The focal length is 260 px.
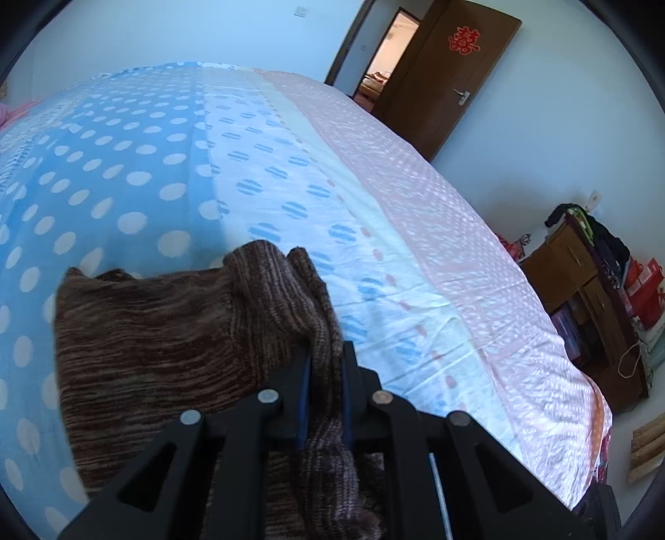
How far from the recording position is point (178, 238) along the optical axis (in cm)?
19.8

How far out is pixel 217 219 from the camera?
22.5 centimetres

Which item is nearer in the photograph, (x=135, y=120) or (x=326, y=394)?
(x=326, y=394)

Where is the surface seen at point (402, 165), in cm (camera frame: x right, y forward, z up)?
(16.9, 49.5, 25.5)

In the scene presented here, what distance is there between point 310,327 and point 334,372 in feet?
0.08

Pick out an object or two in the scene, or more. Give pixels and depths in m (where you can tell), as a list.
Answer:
- bed (291,187): 0.297 m
- brown striped knit garment (158,332): 0.134 m
- brown door (449,71)
- wooden cabinet (590,299)

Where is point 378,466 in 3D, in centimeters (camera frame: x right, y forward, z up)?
(2.4, 9.3, -8.4)

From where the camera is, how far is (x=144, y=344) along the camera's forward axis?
12.5 cm

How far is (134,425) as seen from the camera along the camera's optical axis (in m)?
0.09

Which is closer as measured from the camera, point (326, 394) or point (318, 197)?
point (326, 394)

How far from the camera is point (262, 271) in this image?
0.436ft

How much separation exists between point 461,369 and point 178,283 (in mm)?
275

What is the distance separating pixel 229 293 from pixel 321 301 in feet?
0.22

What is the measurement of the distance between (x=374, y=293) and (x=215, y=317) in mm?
156

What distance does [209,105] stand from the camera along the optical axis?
38.2 cm

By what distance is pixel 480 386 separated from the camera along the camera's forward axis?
0.743 ft

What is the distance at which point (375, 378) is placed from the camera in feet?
0.30

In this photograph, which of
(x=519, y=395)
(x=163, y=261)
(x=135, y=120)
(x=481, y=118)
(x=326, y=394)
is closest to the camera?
(x=326, y=394)
